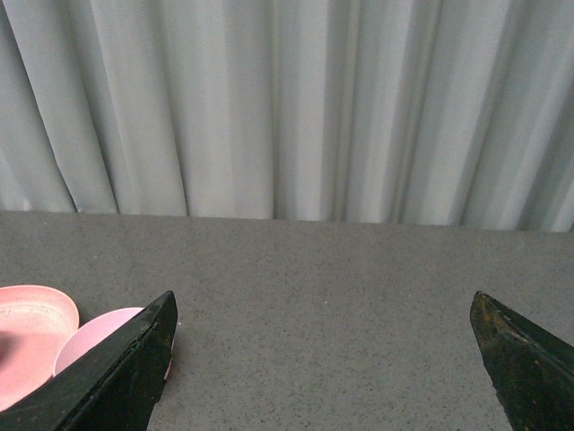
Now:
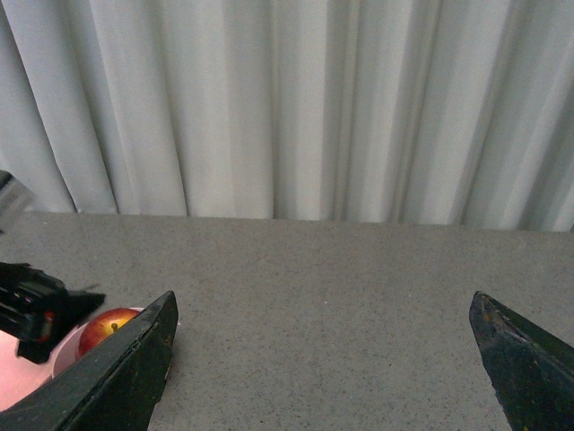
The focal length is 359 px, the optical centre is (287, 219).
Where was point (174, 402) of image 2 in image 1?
[175, 402]
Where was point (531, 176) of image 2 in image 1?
[530, 177]
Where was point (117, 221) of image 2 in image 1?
[118, 221]
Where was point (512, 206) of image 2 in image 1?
[511, 207]
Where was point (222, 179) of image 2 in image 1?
[223, 179]
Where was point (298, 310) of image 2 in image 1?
[298, 310]
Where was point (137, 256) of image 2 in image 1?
[137, 256]
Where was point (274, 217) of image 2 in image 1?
[274, 218]
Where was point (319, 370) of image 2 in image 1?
[320, 370]
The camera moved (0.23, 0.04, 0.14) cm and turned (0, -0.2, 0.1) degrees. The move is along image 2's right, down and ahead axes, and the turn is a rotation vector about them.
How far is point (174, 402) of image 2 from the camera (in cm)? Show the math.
Same point in image 1: (175, 402)
Lens distortion: small
Without the rotation = (175, 402) rotated by (0, 0.2, -0.1) degrees = (177, 402)
Disparity in x = 177 - 174 = 3 px, too small to triangulate
Estimated depth ≈ 38.1 cm
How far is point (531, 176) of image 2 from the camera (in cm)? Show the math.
Same point in image 1: (530, 177)
Lens distortion: small
Without the rotation = (530, 177) rotated by (0, 0.2, -0.1) degrees = (532, 176)
Disparity in x = 532 - 531 = 1 px, too small to triangulate
Estimated depth ≈ 64.7 cm
